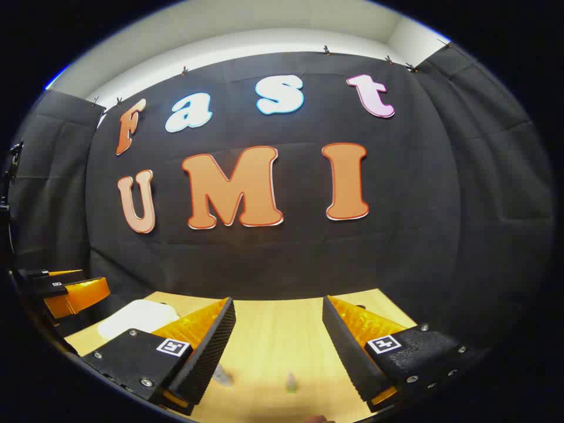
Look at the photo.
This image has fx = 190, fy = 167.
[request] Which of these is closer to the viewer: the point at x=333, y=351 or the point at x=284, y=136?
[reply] Going with the point at x=333, y=351.
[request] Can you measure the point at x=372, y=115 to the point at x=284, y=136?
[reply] About 14.6 inches apart.
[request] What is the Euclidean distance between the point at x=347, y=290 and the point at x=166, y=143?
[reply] I'd say 40.8 inches.
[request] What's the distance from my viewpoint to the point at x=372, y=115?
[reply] It's roughly 23.4 inches from the lens.
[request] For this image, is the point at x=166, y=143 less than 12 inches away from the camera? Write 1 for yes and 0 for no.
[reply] 0
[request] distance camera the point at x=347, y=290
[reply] The depth is 28.0 inches.
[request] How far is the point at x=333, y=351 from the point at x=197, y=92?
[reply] Somewhere around 45.1 inches.
